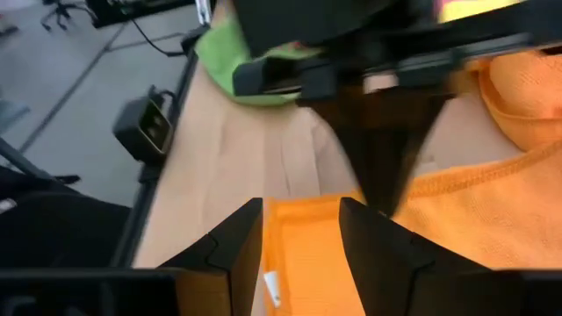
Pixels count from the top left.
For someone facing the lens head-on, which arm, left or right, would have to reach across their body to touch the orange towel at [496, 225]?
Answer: right
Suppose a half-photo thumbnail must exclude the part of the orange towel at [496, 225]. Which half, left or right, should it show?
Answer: left
